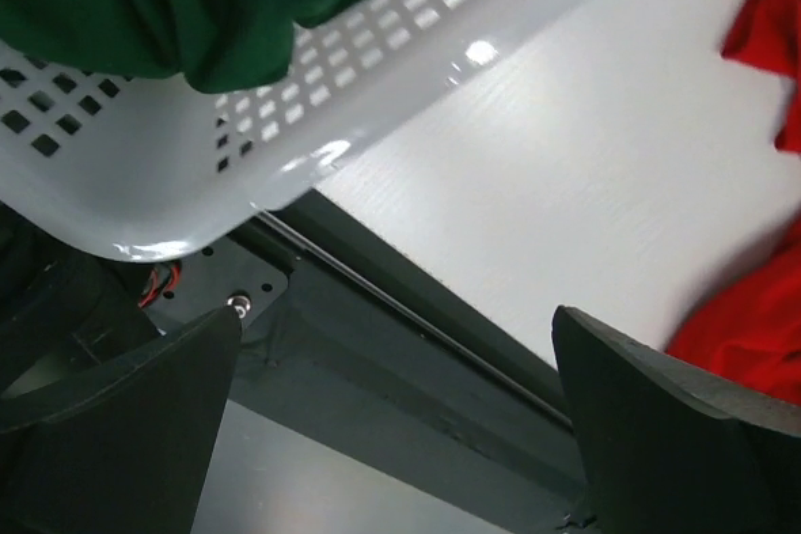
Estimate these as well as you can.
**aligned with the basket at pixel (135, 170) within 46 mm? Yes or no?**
no

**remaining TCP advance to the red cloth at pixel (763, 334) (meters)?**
0.094 m in the pointing direction.

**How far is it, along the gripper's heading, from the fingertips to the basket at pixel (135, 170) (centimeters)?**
About 6.1 cm.

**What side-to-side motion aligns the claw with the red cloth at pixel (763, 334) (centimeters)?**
Around 23.6 cm right.

